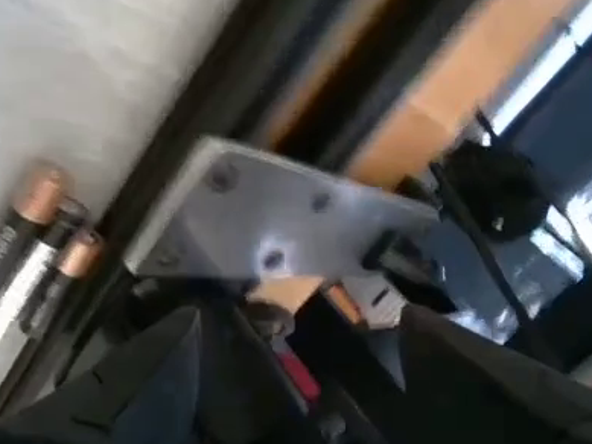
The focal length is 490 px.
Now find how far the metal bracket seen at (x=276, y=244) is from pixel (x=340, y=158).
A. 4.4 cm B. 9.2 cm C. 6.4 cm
A
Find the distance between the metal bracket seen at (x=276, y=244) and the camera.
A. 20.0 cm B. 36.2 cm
A
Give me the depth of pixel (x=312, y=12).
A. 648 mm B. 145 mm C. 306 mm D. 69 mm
B
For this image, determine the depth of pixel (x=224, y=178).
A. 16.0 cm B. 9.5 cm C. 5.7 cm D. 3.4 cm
A
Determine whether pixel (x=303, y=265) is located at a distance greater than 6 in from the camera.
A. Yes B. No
A
